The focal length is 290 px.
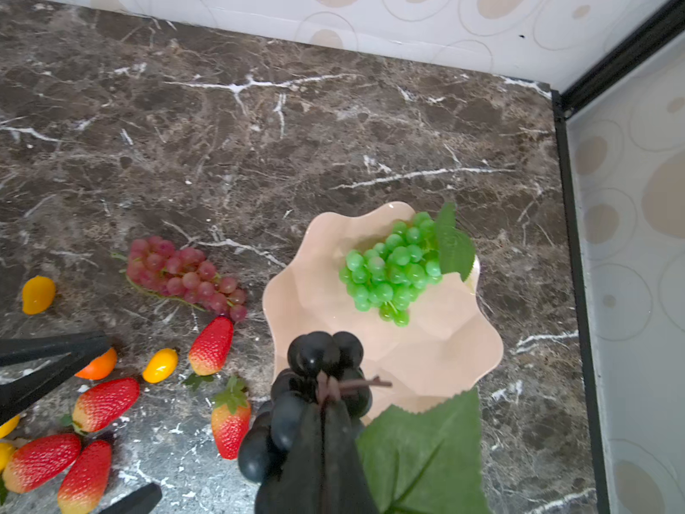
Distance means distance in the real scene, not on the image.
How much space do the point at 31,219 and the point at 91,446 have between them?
0.264 meters

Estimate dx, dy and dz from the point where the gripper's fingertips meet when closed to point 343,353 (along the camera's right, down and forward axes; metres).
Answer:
(0.007, -0.011, 0.029)

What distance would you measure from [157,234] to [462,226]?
40.7cm

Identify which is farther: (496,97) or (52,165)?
(496,97)

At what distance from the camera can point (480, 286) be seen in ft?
1.306

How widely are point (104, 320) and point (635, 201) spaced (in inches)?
27.92

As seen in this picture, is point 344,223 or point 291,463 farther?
point 344,223

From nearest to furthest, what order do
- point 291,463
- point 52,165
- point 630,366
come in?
1. point 291,463
2. point 52,165
3. point 630,366

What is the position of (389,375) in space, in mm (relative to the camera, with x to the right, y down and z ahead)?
(54, 130, 342)

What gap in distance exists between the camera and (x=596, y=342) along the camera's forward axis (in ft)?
1.500

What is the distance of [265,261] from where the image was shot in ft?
1.191

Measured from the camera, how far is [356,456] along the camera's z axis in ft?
0.231

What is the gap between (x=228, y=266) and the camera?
0.355 meters

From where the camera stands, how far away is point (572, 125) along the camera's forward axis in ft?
1.747

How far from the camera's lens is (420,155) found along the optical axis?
430 mm

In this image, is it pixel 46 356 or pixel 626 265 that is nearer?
pixel 46 356

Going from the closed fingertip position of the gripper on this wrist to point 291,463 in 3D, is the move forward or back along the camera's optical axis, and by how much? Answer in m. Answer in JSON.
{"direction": "back", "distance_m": 0.027}

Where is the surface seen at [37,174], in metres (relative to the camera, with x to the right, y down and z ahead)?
(-0.390, -0.099, 0.341)

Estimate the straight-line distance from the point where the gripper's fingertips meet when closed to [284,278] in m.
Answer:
0.221

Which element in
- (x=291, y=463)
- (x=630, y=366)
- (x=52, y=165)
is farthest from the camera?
(x=630, y=366)

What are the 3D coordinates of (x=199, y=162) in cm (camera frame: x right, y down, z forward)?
(-19.5, -11.9, 37.7)

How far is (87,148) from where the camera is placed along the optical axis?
0.358 metres

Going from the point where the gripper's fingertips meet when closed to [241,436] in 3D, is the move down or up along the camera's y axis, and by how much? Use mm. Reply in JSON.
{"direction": "down", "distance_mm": 126}

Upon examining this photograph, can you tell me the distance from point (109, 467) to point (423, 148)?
20.70 inches

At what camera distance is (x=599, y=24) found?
416mm

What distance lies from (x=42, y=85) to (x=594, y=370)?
875 millimetres

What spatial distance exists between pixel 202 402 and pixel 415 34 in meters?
0.558
